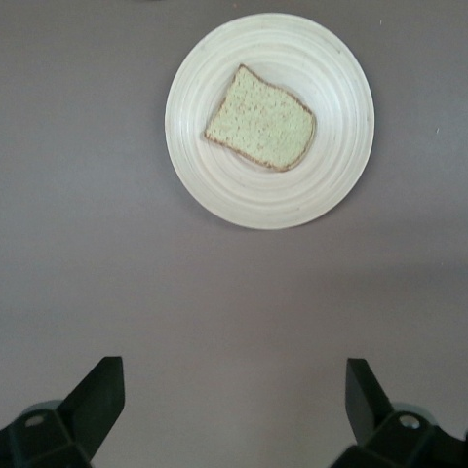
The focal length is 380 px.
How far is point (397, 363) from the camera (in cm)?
61.7
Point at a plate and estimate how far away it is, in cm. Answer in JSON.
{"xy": [333, 166], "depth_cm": 56.9}
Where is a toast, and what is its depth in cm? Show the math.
Location: (260, 119)
Edge pixels: (223, 101), (307, 146)
Size in pixels = √((307 - 223)² + (146 - 101)²) = 95 px
Actual size ≈ 14.1 cm
Depth = focal length · actual size / size in pixels = 380 · 14.1 / 95 = 56.4 cm
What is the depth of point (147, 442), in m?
0.651
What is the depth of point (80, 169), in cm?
59.8
